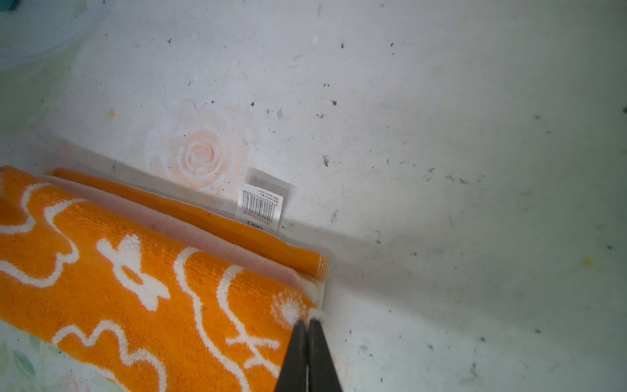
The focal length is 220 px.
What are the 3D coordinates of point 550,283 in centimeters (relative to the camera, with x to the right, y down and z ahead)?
(11.2, 3.3, 10.1)

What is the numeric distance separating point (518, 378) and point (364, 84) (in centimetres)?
15.7

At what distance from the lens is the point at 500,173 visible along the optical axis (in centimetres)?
10.5

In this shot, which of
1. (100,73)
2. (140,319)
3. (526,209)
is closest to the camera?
(526,209)

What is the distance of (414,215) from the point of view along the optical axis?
115 mm

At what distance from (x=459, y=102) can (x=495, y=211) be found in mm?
53

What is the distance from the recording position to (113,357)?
15.5 cm

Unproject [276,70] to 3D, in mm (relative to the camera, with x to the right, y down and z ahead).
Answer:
(-19, -78, 132)

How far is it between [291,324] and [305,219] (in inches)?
2.13

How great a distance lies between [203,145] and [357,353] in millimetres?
155

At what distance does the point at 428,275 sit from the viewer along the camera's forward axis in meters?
0.114

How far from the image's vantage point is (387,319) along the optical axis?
121 millimetres

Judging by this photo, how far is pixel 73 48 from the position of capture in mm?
177

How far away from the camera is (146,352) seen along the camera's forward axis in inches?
5.72

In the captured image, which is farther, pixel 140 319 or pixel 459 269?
pixel 140 319

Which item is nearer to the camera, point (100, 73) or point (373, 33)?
point (373, 33)

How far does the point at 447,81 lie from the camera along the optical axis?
0.109 meters

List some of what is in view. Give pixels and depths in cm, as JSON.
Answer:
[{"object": "barcode tag", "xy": [260, 206], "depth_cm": 13.8}]
